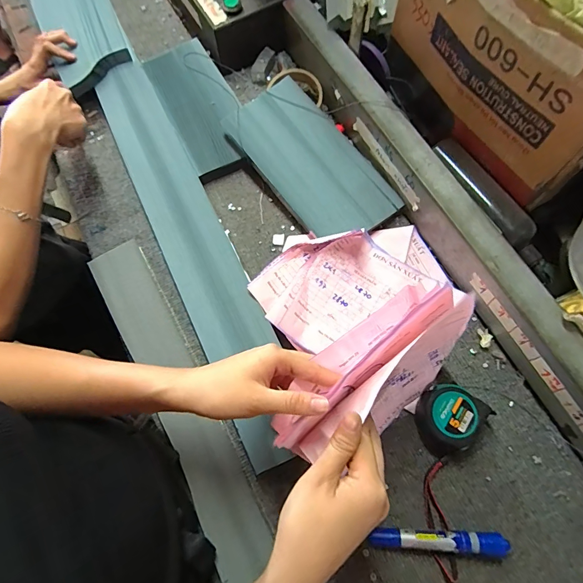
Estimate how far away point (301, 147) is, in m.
0.51
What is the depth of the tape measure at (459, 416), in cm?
40.3
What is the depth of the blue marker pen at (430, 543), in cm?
37.4
